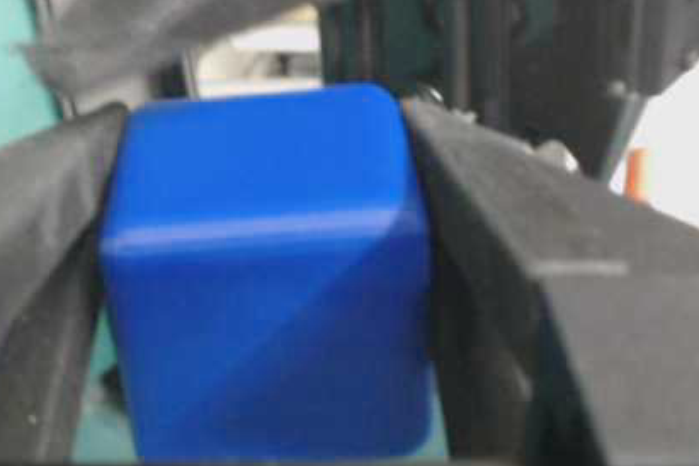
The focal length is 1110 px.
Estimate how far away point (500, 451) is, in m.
0.112
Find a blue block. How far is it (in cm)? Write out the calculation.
Position in the image: (264, 244)
Endpoints: (106, 287), (428, 268)
Size in pixels = sqrt((428 - 106)**2 + (287 - 268)**2) = 323 px
Physical size ~ 4.0 cm
Depth = focal length * physical size / size in pixels = 1110 * 4.0 / 323 = 13.7 cm
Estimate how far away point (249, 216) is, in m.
0.136
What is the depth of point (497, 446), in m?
0.113
